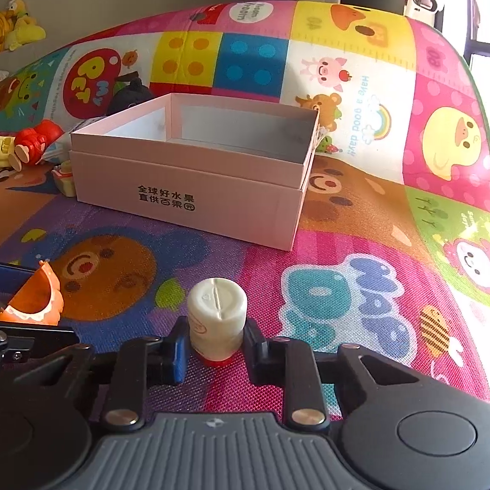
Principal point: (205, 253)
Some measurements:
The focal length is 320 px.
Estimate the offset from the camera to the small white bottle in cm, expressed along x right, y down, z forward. (0.1, 2.8, 11.6)
